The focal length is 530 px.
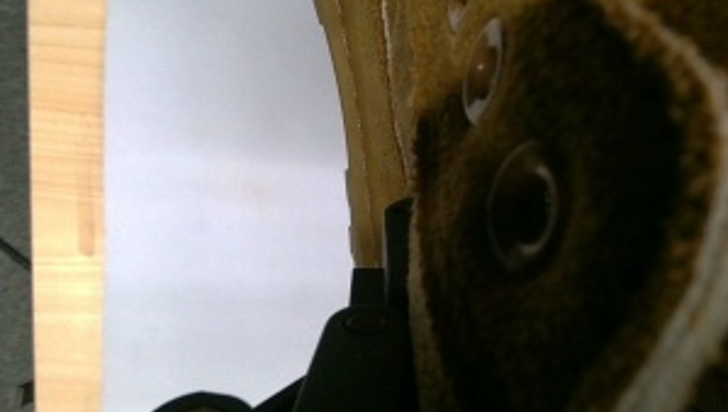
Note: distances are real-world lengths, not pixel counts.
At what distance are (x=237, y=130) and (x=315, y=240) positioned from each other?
0.275 feet

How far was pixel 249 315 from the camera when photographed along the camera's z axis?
349 mm

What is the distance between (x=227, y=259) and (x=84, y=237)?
0.094 metres

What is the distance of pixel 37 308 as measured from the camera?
354mm

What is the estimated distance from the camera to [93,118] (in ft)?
1.101

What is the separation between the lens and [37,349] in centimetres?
35.8

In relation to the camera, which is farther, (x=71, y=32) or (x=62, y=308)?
(x=62, y=308)

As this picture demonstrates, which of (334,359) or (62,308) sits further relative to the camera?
(62,308)

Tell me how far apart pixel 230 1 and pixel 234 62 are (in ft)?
0.113

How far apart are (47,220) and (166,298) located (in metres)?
0.090

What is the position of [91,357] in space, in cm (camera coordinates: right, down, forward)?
(-18.2, 10.1, 36.1)

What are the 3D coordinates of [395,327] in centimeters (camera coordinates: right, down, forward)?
(0.5, 1.9, 8.3)

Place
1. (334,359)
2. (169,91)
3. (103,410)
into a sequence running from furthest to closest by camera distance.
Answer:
(103,410)
(169,91)
(334,359)

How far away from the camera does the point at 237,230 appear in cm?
33.9

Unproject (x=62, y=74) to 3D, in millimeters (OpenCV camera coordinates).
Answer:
(-182, -79, 330)

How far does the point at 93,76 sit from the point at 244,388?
21.9cm

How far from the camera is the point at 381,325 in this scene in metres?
0.083

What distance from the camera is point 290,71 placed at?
32.6 centimetres

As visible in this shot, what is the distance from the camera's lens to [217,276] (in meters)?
0.343

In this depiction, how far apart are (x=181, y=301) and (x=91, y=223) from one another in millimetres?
76

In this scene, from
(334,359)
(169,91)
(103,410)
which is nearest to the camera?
(334,359)

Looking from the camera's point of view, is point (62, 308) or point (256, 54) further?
point (62, 308)

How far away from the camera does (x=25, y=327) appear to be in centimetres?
96.5
